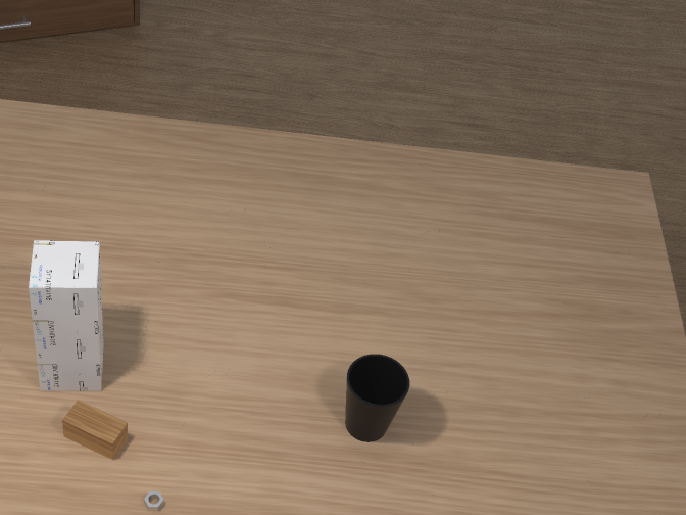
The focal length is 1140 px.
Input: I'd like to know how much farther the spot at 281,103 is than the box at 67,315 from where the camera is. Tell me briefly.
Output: Approximately 1.44 m.
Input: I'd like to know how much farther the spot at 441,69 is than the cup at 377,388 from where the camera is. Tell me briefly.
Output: Approximately 1.48 m.
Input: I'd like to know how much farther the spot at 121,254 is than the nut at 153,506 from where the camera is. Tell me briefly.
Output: Approximately 0.25 m.
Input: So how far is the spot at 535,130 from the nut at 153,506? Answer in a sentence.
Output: I get 1.74 m.
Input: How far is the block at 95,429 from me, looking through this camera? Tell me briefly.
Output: Roughly 1.33 m.
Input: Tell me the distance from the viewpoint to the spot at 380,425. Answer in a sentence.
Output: I'd say 1.37 m.
